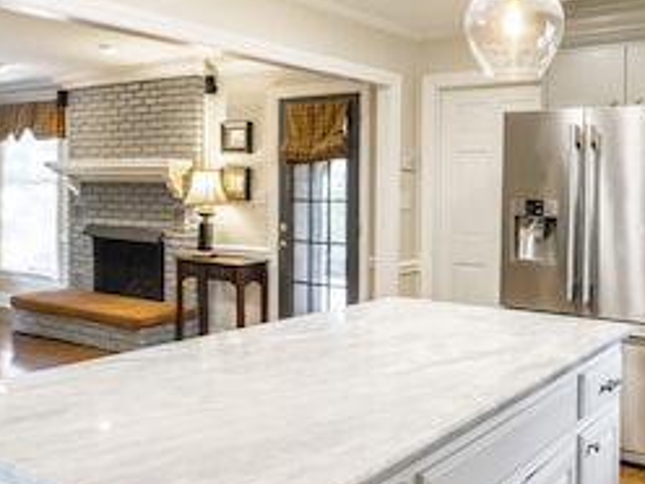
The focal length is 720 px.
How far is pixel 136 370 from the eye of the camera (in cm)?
189

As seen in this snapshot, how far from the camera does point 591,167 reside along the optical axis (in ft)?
11.9

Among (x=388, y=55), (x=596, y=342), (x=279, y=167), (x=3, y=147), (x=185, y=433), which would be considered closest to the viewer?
(x=185, y=433)

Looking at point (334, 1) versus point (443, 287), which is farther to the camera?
point (443, 287)

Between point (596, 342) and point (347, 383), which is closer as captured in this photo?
point (347, 383)

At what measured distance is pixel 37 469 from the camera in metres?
1.25

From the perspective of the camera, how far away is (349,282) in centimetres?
545

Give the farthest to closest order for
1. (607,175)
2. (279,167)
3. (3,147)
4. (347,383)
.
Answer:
(3,147) → (279,167) → (607,175) → (347,383)

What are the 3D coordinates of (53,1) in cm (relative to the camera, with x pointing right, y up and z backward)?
(-105, 97, -298)

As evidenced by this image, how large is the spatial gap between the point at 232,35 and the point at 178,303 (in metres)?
3.03

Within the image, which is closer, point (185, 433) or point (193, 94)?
point (185, 433)

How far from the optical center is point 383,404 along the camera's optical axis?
1.56m

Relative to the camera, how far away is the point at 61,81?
7.63 metres

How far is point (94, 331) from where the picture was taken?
6513 millimetres

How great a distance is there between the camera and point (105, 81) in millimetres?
7231

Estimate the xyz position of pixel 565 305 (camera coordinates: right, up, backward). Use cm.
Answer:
(132, -34, -377)

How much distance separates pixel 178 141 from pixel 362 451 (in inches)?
217

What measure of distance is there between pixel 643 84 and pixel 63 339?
5.30m

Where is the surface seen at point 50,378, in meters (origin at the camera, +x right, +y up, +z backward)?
(-0.62, -0.31, -1.82)

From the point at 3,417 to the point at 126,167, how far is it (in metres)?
5.48

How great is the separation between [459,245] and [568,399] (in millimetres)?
2867

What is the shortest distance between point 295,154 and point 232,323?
5.13 ft

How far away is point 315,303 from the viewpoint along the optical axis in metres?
5.80
